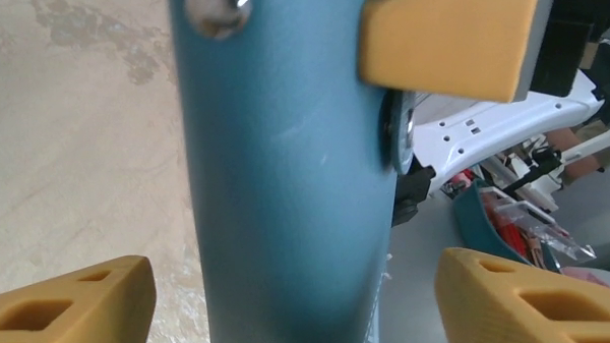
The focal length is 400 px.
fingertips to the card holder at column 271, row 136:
0.045 m.
